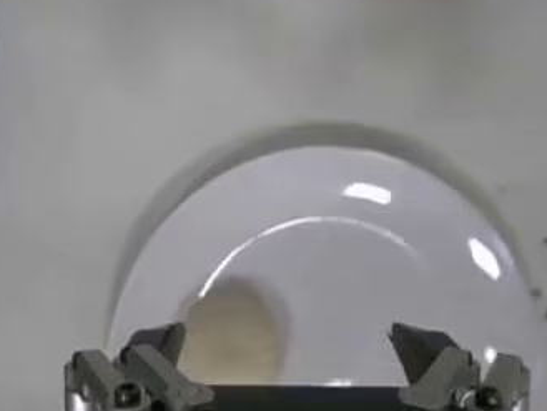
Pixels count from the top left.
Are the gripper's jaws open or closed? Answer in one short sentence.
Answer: The gripper's jaws are open.
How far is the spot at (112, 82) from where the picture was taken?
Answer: 41.7 cm
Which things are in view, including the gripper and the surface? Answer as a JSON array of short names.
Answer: ["gripper", "white plate", "blurry beige rounded object", "pale grey surface"]
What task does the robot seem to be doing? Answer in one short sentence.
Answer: It seems to be picking up a rounded beige item from a plate or placing it there.
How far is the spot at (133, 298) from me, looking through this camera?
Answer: 38.3 cm
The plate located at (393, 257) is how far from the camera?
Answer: 41.9 cm
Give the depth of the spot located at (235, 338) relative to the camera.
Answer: 40.4 cm
